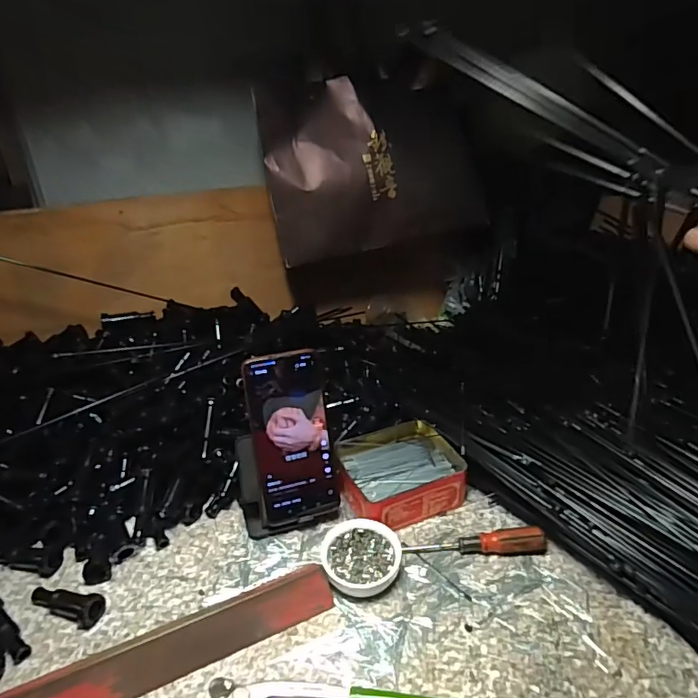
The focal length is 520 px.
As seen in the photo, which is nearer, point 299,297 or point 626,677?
point 626,677

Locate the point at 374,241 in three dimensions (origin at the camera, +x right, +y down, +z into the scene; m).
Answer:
(0.034, -0.143, 0.692)

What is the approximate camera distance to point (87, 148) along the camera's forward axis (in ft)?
2.402

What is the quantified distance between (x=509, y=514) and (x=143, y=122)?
74.7 centimetres

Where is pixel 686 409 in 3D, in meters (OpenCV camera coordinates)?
(0.310, 0.056, 0.477)

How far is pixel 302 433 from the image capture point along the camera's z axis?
1.701 ft

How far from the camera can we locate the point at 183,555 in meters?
0.511

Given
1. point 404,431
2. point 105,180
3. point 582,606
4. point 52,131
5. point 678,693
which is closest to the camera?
point 678,693

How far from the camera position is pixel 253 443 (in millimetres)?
512

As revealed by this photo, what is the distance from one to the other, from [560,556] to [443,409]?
18.4cm

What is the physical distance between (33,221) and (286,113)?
327mm

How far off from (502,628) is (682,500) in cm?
18.6

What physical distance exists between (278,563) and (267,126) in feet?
1.594

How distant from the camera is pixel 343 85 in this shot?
2.116 ft

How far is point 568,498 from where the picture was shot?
481 millimetres

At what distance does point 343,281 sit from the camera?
2.799 feet

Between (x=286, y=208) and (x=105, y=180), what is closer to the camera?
(x=286, y=208)

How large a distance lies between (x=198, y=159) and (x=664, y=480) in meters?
0.787

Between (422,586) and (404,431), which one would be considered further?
(404,431)

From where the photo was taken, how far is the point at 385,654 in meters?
0.421

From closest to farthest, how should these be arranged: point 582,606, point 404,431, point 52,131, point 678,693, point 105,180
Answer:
point 678,693, point 582,606, point 404,431, point 52,131, point 105,180

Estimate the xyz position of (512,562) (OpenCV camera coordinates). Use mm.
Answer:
(156, 205, 496)

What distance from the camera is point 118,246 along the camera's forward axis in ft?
2.152
